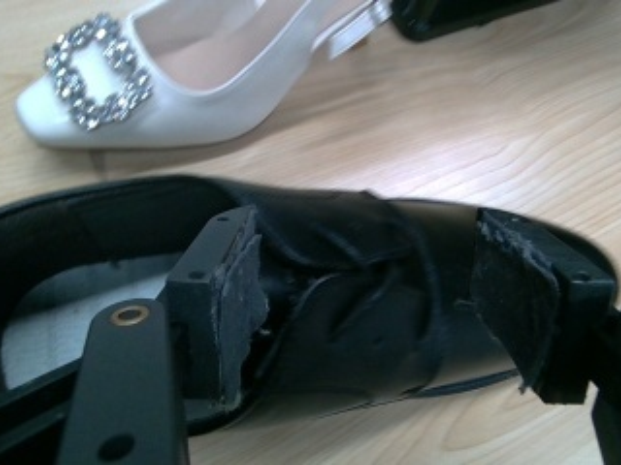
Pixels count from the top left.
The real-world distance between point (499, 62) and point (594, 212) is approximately 5.0 inches.
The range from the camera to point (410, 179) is 10.0 inches.
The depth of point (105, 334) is 2.5 inches.
